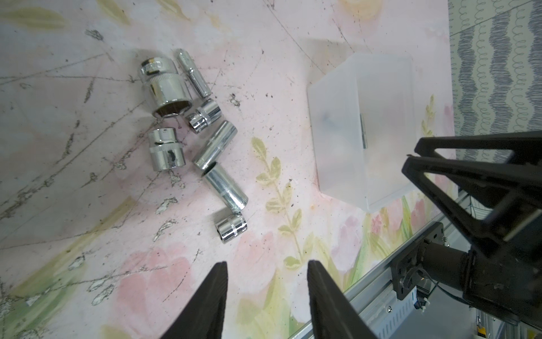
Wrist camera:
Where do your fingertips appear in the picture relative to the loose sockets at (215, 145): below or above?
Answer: below
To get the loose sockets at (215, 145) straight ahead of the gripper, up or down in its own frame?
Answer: up
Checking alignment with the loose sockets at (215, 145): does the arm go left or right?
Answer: left
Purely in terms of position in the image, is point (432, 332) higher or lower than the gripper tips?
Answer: lower
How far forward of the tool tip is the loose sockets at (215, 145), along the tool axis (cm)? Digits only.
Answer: 9.6
